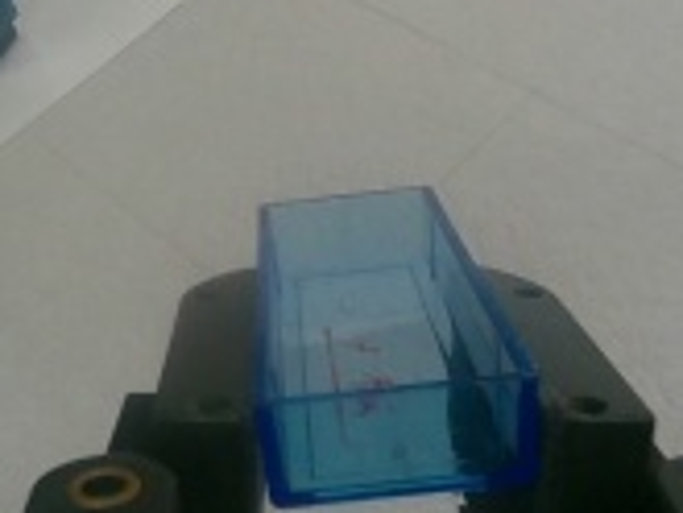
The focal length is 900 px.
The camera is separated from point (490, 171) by 22 centimeters.
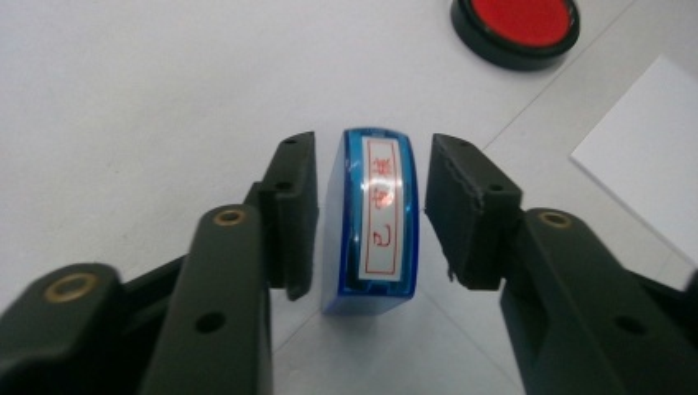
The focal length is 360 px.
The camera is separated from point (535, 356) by 7 centimeters.
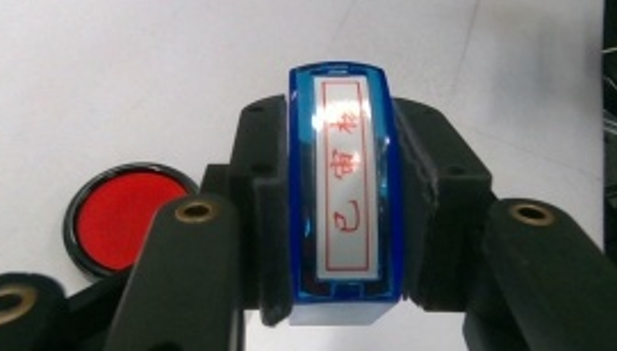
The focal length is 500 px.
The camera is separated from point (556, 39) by 40 centimeters.
